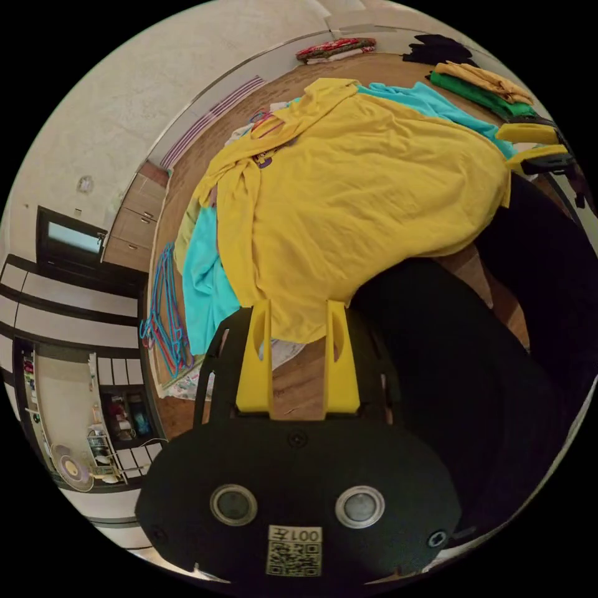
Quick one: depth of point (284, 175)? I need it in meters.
The distance from the camera to point (284, 175) is 0.238 m.
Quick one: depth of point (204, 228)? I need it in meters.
The distance from the camera to point (204, 228) is 0.340 m.
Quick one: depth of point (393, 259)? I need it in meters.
The distance from the camera to point (393, 259) is 0.145 m.
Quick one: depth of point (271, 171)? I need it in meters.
The distance from the camera to point (271, 171) is 0.256 m.
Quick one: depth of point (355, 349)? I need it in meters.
The distance from the camera to point (355, 349) is 0.085 m.
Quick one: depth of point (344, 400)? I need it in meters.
The distance from the camera to point (344, 400) is 0.063 m.
